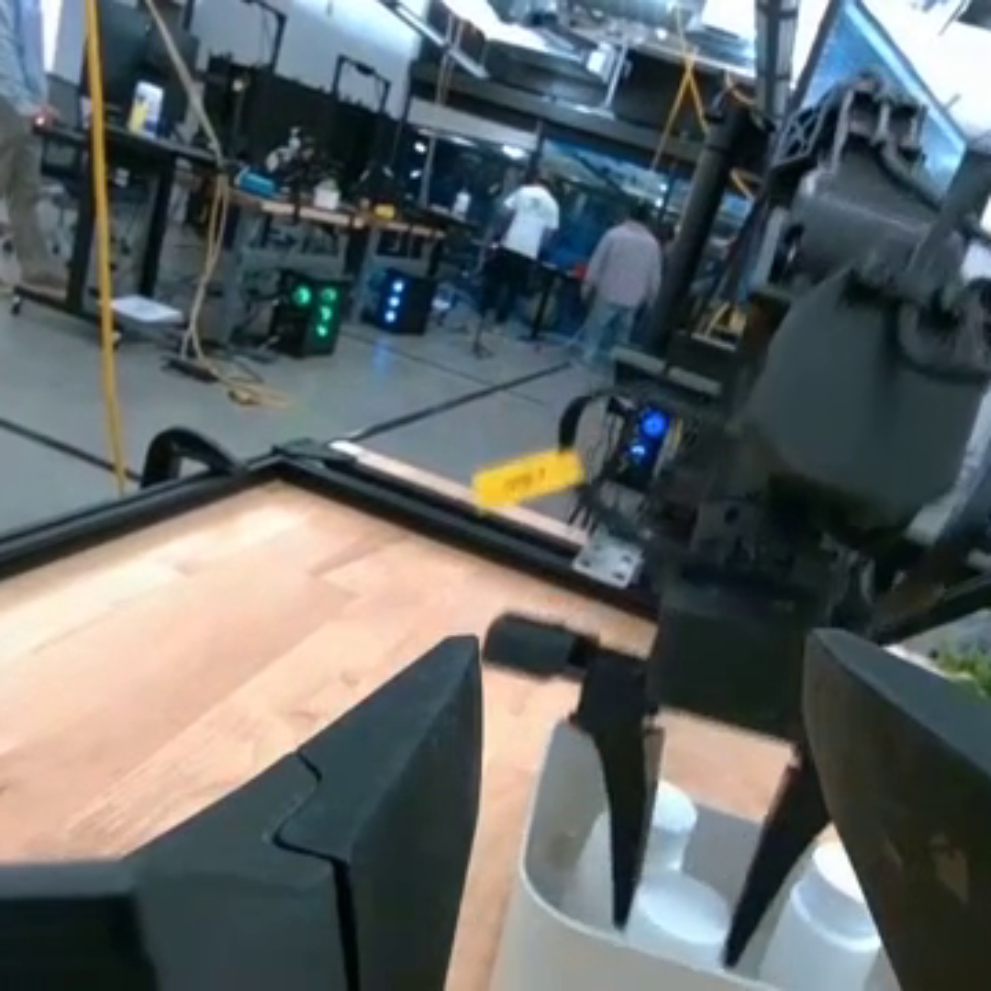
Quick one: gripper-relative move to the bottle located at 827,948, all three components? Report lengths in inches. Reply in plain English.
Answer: To land the fingertips on the bottle located at 827,948, translate the gripper 3.8 in right, 8.9 in down and 6.7 in forward.
